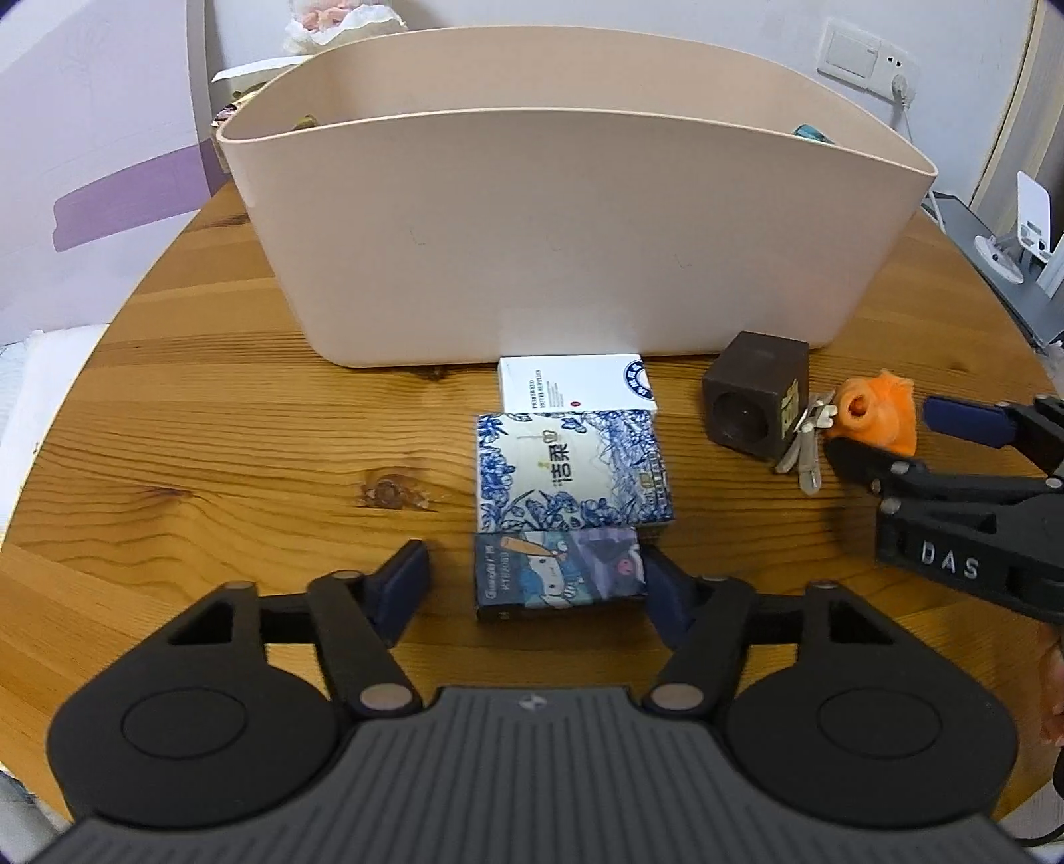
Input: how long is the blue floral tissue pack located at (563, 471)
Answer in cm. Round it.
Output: 6 centimetres
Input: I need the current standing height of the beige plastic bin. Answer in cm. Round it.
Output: 12 centimetres
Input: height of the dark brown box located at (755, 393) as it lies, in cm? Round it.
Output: 4 centimetres
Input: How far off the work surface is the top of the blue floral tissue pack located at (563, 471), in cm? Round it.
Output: 2 centimetres
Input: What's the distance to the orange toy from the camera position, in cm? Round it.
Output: 17 centimetres
